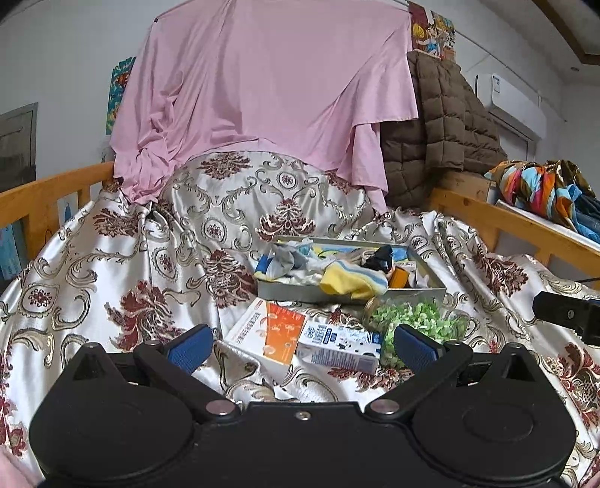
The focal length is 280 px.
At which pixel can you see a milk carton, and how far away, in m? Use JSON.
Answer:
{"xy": [339, 344], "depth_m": 0.363}

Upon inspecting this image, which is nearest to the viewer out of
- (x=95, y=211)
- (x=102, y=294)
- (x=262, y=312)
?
(x=102, y=294)

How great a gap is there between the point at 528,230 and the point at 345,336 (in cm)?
57.3

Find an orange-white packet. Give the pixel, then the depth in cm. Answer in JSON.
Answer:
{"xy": [270, 329], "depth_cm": 33.3}

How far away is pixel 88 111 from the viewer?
2.917ft

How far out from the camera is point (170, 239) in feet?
1.680

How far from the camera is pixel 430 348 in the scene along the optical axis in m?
0.105

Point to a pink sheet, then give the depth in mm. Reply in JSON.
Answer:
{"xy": [263, 83], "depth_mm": 1015}

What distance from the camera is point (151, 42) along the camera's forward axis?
31.89 inches

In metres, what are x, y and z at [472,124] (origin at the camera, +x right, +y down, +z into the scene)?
(0.668, -0.532, 0.866)

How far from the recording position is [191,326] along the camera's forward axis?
35.0 cm

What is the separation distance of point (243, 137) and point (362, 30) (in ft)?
2.836

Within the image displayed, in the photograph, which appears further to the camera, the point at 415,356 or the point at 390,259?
the point at 390,259

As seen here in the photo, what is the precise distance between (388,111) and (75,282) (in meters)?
1.031

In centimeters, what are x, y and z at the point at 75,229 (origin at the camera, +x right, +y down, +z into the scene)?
(-49.9, -6.6, 46.3)

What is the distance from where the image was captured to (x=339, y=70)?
107.4 centimetres

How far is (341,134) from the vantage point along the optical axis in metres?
1.096

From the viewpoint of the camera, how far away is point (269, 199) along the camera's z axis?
2.471 ft

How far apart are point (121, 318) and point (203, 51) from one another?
3.833 ft

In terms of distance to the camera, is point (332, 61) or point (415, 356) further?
point (332, 61)

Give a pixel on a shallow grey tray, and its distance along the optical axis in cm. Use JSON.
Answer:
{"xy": [296, 291], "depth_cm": 48.2}
